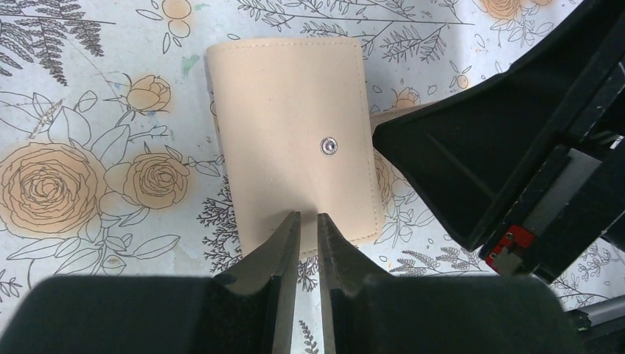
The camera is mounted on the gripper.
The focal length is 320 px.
axial distance tip to the tan card holder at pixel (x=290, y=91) - 4.5 cm
the tan card holder lateral displacement from the fingertips - 0.9 cm left
